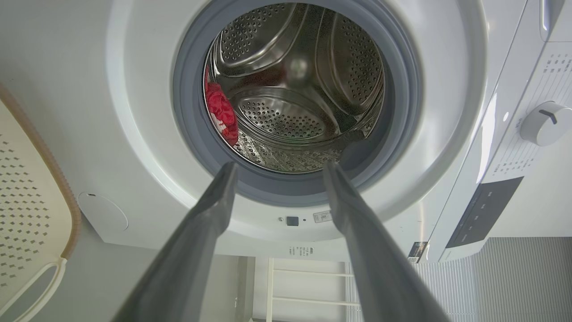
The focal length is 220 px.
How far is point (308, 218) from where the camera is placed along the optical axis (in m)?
0.421

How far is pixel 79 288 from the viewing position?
467mm

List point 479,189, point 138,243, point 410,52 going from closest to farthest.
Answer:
point 410,52, point 479,189, point 138,243

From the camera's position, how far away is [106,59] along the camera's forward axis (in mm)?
281

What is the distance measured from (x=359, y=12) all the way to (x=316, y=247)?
392 millimetres

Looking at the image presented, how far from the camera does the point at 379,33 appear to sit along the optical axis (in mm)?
255

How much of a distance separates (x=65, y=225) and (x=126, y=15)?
32.6 centimetres

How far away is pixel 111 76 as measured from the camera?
0.296 metres

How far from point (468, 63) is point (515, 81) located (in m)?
0.063

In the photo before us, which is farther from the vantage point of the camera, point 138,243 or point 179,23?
point 138,243

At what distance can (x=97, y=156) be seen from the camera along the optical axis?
368 mm

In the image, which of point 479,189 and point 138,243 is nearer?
point 479,189

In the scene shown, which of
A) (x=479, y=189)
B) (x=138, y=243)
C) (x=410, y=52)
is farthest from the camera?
(x=138, y=243)

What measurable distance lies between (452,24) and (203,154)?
378mm

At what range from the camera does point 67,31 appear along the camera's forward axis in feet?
0.876

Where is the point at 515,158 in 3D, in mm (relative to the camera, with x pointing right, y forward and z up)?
(345, 312, -4)

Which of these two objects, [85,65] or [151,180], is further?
[151,180]

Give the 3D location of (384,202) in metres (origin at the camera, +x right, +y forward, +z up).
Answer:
(0.172, 0.378, -0.082)

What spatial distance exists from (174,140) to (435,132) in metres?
0.397

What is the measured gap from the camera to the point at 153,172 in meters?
0.374

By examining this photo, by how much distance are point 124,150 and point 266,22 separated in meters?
0.488

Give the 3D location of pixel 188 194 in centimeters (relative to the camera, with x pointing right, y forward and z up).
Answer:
(-17.9, 41.0, -7.3)

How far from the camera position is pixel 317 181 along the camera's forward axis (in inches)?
16.27
